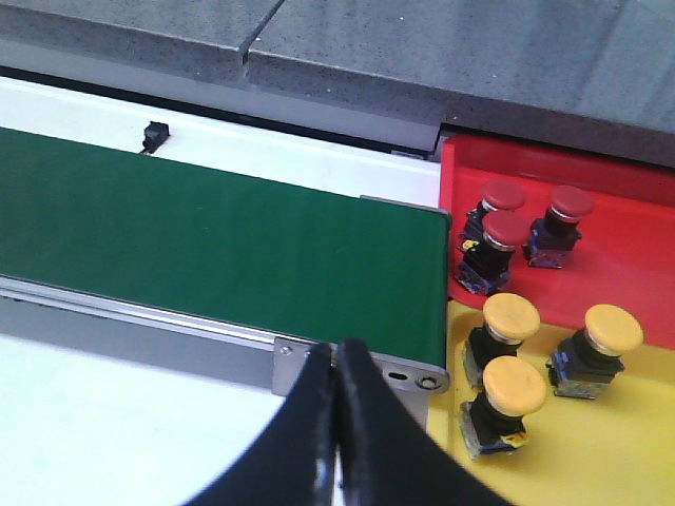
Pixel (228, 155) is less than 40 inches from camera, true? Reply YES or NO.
YES.

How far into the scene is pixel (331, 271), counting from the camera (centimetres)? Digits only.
37.3

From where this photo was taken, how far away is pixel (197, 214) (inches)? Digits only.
15.7

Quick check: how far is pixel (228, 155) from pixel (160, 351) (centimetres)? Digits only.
25.6

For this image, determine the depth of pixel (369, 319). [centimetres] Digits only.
34.7

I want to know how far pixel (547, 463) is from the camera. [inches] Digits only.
14.1

